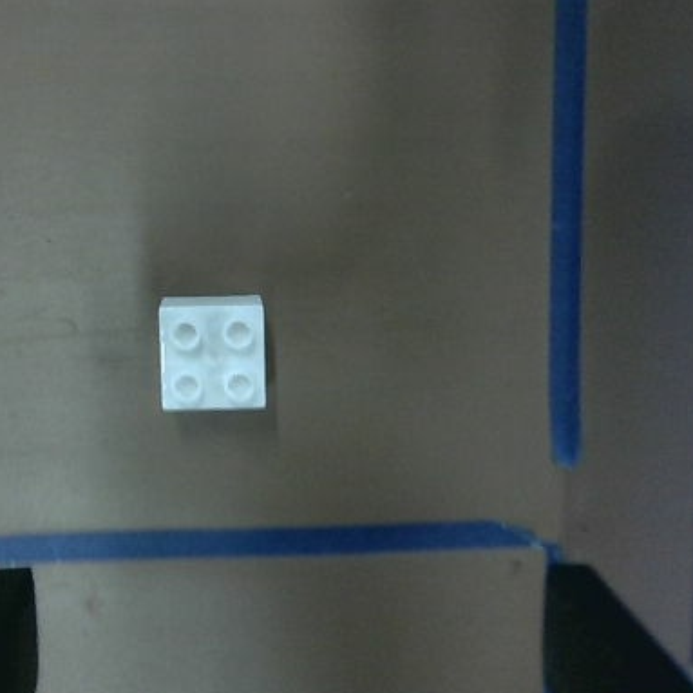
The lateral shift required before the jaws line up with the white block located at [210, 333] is 1.9 centimetres to the left.
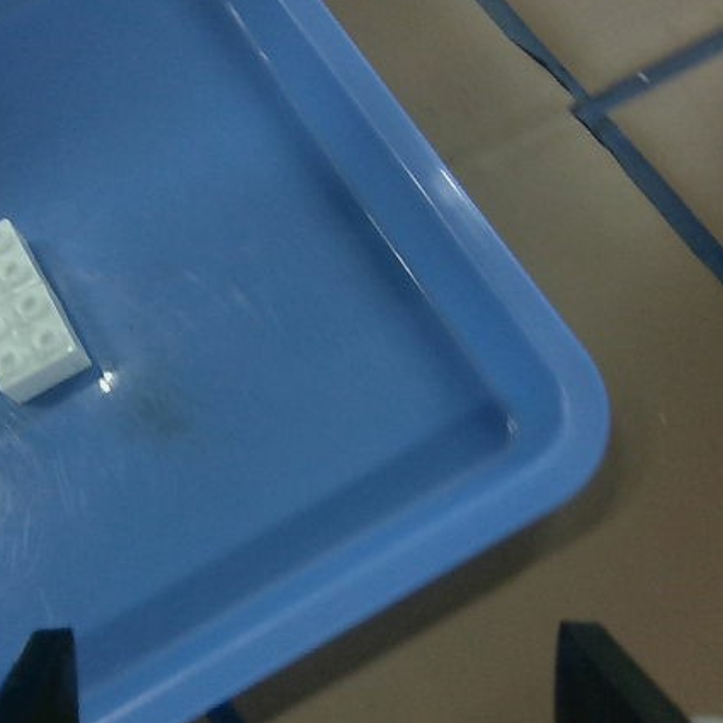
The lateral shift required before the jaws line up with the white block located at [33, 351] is 9.4 centimetres to the left.
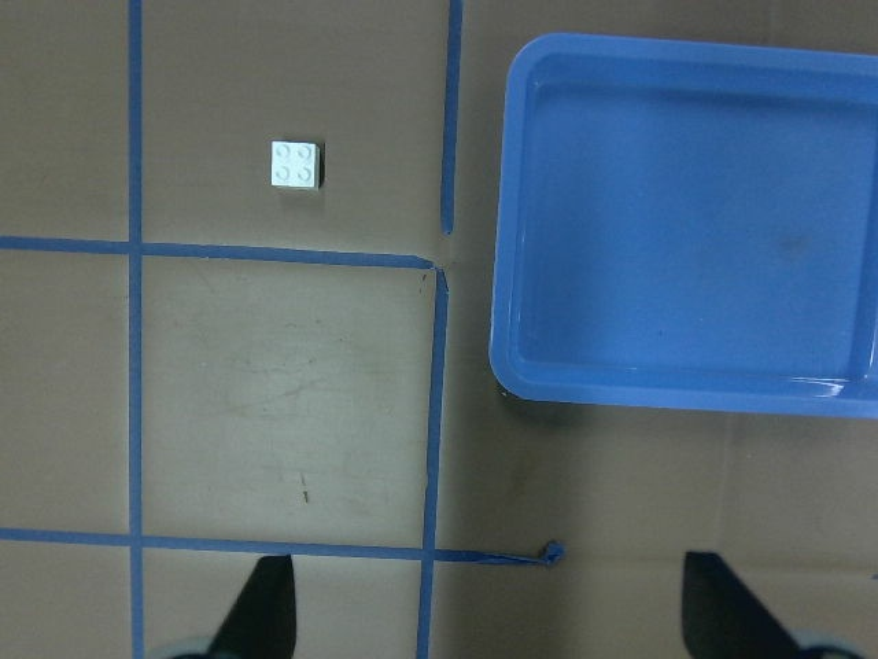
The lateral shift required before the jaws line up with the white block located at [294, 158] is 12.5 centimetres to the left.
